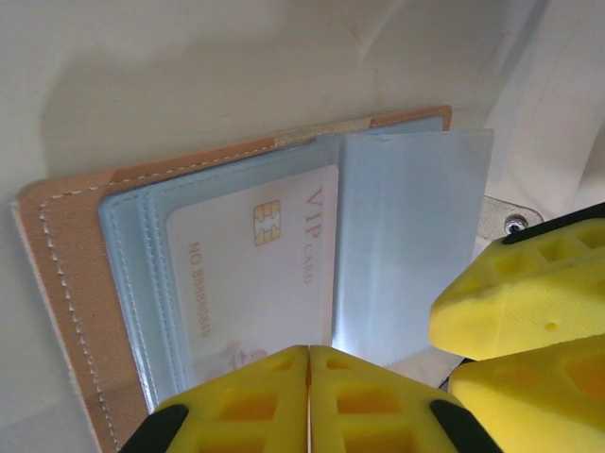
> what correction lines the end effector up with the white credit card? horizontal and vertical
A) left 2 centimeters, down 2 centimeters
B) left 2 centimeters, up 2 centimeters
B
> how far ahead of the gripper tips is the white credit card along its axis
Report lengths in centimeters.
2 centimeters
